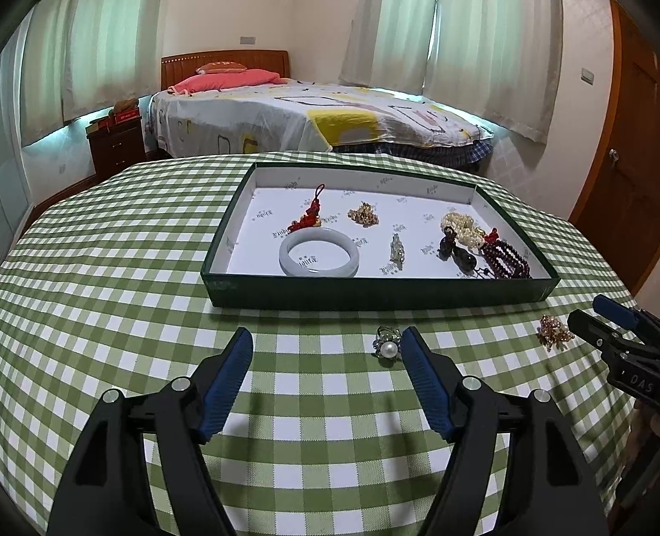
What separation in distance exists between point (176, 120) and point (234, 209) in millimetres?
1288

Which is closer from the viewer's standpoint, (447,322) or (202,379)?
(202,379)

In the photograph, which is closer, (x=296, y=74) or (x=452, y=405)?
(x=452, y=405)

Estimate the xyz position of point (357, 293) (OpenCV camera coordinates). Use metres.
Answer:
(0.019, 0.017, 0.176)

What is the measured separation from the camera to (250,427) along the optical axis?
0.395 feet

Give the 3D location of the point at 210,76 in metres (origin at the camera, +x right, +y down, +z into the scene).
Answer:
(-0.927, -1.487, 1.458)

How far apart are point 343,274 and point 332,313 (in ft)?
0.116

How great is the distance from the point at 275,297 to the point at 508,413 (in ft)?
0.491

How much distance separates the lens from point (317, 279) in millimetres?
163

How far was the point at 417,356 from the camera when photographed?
0.313 ft

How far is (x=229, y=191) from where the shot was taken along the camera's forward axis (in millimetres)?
318

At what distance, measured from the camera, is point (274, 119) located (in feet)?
1.767

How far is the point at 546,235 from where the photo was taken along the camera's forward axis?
342mm

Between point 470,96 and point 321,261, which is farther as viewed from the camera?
point 470,96

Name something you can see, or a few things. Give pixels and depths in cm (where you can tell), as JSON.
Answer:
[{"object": "bed", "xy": [305, 115], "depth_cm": 48.0}, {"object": "jade bangle", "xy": [318, 259]}, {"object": "red knot charm", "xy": [307, 217], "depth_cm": 25.7}, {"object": "pearl ring", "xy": [385, 341]}, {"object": "green checked cloth", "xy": [116, 289], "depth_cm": 17.6}, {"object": "green tray", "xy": [369, 295], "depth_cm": 17.7}]

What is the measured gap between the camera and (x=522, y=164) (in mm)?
1231

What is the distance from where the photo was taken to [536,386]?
14.3cm

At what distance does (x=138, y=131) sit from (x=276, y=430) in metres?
2.162
